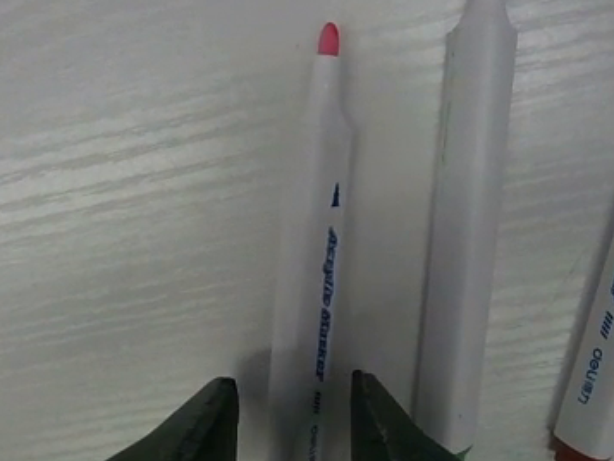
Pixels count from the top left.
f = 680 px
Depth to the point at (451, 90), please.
approximately 5.4 in
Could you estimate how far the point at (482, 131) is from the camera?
approximately 5.2 in
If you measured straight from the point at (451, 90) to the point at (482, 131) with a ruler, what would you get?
approximately 0.4 in
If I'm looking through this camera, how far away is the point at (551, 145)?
approximately 5.5 in
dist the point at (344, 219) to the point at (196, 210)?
approximately 1.2 in
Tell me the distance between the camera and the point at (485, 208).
approximately 5.4 in
